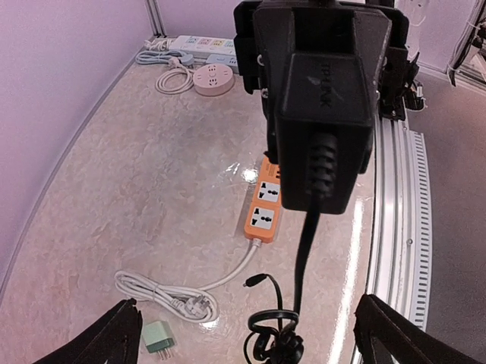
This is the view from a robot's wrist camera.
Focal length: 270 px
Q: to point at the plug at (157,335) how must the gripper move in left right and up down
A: 13.2 cm to the left; 27.6 cm down
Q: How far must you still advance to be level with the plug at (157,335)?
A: 14.9 cm
